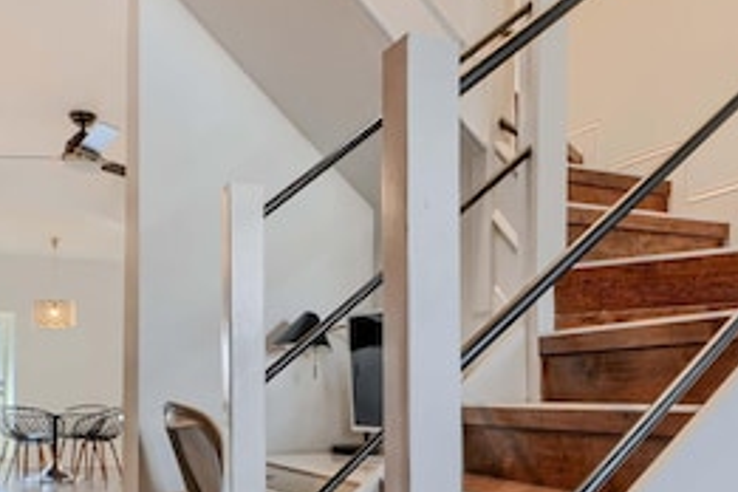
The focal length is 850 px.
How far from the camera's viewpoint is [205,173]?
3.33 metres

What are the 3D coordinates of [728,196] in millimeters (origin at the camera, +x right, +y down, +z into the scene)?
(1520, -188, 3689)

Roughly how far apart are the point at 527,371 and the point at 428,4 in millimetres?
1387

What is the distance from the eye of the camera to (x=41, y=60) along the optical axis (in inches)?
196

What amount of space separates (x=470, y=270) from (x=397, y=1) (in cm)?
96

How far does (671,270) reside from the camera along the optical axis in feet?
7.78

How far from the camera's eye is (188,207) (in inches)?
129

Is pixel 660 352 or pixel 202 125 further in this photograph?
pixel 202 125

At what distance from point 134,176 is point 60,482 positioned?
21.8 feet

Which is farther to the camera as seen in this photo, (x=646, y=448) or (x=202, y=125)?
(x=202, y=125)

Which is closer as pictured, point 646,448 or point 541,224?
point 646,448

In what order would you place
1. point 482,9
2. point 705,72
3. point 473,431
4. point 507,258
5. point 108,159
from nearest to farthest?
point 473,431
point 507,258
point 482,9
point 705,72
point 108,159

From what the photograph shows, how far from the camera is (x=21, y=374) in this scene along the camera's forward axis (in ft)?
38.1

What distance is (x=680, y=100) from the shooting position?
399 cm

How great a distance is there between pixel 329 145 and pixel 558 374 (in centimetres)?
167

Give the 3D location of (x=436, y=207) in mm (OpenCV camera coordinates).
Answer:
(94, -47, 1206)

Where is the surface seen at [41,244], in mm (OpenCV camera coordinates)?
(-4332, 30, 11249)

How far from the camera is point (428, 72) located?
4.05ft

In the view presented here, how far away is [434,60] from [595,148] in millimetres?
3434

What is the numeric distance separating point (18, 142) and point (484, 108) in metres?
4.79

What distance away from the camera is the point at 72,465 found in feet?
33.7

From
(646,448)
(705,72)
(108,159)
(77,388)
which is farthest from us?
(77,388)

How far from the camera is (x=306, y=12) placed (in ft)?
10.1
